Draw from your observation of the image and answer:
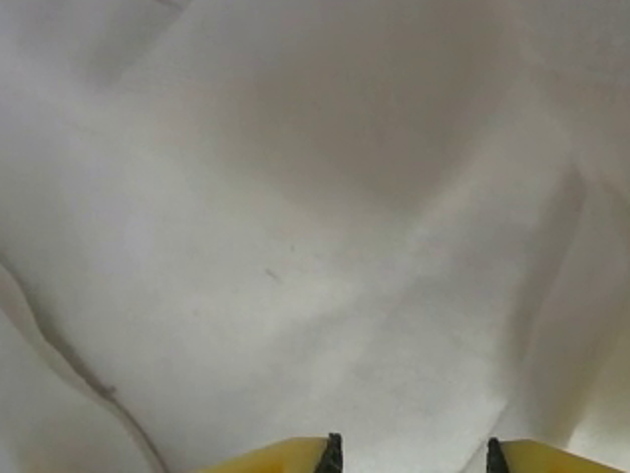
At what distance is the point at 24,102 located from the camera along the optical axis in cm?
14.2

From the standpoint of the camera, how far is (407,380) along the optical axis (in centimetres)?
12.0

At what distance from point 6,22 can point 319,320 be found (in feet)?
0.235

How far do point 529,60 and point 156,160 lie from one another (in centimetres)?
6.7

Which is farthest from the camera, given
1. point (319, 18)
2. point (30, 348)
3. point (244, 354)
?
point (30, 348)

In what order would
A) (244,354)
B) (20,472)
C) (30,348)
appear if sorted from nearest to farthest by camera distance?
(244,354)
(30,348)
(20,472)

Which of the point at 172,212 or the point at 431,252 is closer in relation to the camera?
the point at 431,252

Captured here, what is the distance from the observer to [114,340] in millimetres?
165

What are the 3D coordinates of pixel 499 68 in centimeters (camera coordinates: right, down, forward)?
(2.1, -1.9, 8.6)

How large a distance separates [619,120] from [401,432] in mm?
66

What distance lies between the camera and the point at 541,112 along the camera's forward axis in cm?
8.5

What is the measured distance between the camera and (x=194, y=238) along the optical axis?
133 millimetres

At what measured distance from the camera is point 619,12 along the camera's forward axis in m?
0.075

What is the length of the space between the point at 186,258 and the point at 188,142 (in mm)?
23

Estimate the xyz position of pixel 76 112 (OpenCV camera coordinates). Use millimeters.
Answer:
(-39, -21, 135)

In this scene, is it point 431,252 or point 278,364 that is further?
point 278,364

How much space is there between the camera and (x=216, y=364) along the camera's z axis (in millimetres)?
147

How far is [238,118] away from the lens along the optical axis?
0.373ft

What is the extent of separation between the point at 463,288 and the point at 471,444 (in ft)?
0.095

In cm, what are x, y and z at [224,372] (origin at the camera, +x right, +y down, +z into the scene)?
(-1.6, 2.5, 14.8)

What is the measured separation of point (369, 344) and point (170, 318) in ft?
0.147

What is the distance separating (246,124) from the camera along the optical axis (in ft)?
0.372
